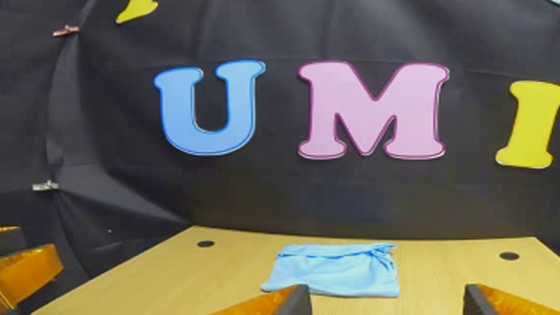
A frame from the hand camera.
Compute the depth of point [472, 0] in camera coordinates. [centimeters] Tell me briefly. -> The depth of point [472, 0] is 51.6 cm.
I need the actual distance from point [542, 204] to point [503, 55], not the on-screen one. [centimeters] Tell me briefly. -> A straight line from point [542, 204] to point [503, 55] would be 51.8 cm long.
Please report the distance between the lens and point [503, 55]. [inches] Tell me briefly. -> Point [503, 55] has a depth from the camera of 20.8 in.
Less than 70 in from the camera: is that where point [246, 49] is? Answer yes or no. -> Yes.
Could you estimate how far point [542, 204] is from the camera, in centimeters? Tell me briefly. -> Relative to the camera, point [542, 204] sits at a depth of 59.1 cm.
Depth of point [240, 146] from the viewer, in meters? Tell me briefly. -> Point [240, 146] lies at roughly 0.856 m from the camera.
